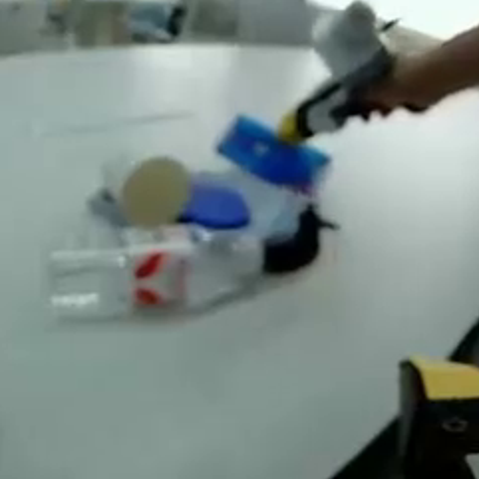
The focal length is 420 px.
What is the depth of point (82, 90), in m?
0.828
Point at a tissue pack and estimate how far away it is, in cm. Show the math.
Location: (271, 150)
Edges: (225, 134), (316, 178)
Apparent size = sqrt((316 - 225)^2 + (178 - 134)^2) = 101 px
Real size ≈ 12.5 cm
Distance from the camera = focal length * real size / apparent size = 420 * 12.5 / 101 = 52.0 cm
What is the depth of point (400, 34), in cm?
232.6
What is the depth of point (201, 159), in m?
0.596
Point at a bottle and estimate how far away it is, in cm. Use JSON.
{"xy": [132, 279], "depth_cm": 31.0}
